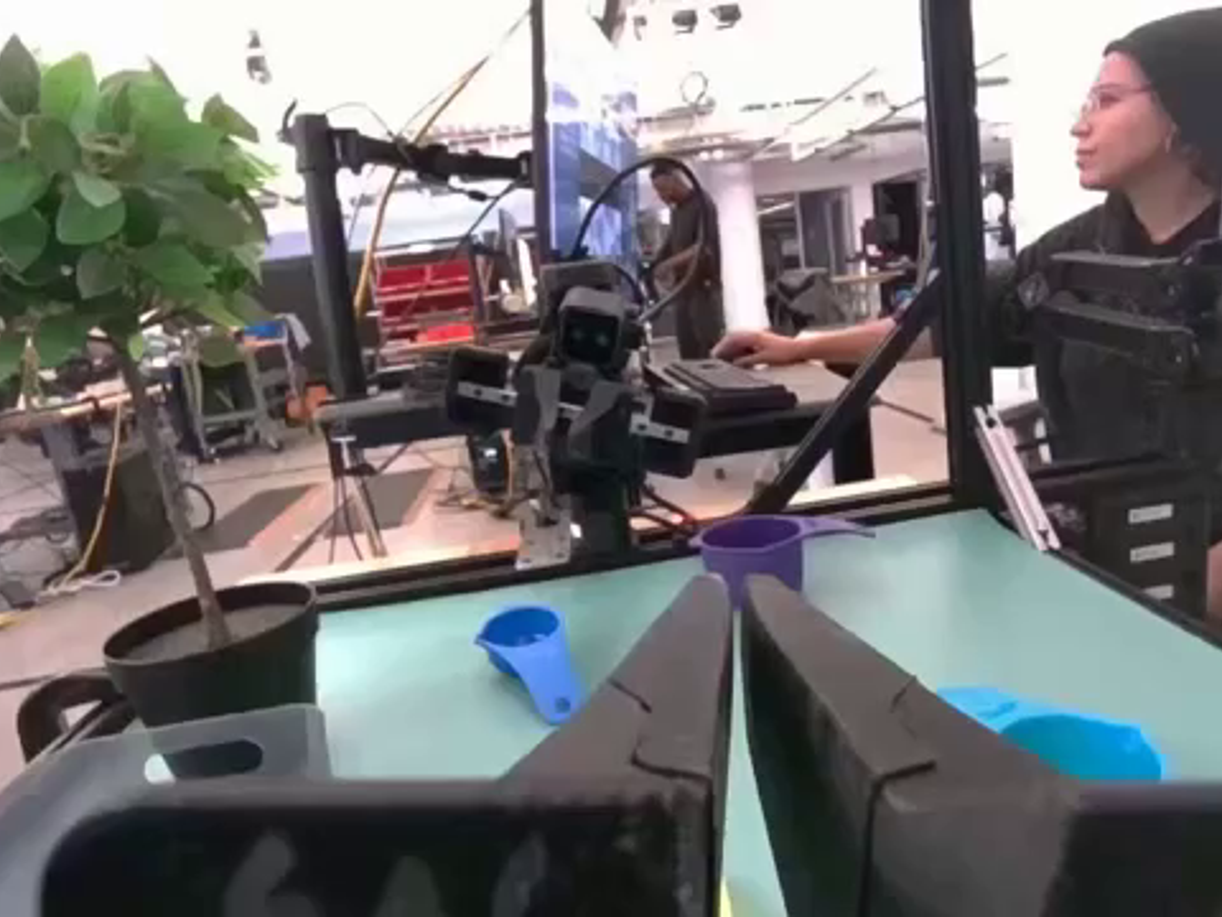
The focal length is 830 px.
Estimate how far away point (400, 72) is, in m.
4.148
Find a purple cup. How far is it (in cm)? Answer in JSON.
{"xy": [752, 546], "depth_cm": 67.5}
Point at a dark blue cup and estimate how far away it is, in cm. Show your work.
Pixel: (528, 648)
Endpoints: (516, 679), (565, 634)
Size in pixels = sqrt((565 - 516)**2 + (679 - 634)**2) = 67 px
Actual size ~ 4.5 cm
Distance = focal length * actual size / size in pixels = 830 * 4.5 / 67 = 55.7 cm
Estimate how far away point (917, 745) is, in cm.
6.3
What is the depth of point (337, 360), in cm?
115.9
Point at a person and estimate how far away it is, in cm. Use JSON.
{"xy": [1131, 388], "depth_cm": 85.5}
